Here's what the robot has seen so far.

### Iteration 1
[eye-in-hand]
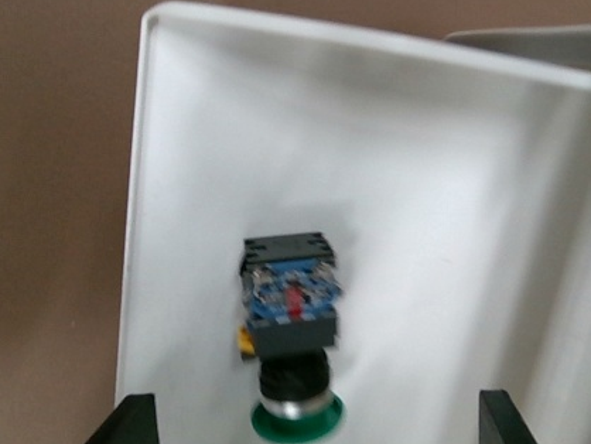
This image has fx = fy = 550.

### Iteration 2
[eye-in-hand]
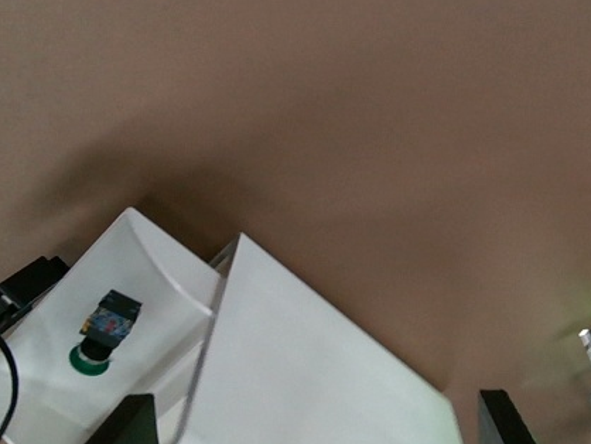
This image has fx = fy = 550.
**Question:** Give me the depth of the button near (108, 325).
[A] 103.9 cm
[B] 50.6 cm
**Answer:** [B]

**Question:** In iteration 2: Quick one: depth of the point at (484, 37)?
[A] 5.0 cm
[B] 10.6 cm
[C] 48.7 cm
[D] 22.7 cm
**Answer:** [C]

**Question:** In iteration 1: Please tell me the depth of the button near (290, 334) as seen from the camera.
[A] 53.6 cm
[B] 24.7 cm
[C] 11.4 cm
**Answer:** [B]

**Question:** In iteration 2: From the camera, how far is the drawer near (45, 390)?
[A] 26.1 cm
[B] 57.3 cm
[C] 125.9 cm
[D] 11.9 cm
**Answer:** [B]

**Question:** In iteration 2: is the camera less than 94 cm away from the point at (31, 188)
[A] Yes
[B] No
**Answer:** [A]

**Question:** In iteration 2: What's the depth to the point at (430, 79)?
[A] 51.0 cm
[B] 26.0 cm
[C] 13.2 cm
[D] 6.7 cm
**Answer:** [A]

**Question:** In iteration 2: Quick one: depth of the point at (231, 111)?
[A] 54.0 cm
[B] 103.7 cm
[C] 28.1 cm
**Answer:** [A]

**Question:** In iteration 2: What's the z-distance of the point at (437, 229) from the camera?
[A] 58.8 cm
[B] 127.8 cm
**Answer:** [A]

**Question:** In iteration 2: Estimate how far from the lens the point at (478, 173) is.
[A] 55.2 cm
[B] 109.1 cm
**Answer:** [A]

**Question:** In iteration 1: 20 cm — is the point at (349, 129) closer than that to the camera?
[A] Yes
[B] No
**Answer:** [B]

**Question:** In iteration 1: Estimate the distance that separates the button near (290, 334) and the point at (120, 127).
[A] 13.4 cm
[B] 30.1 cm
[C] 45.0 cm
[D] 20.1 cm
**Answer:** [A]

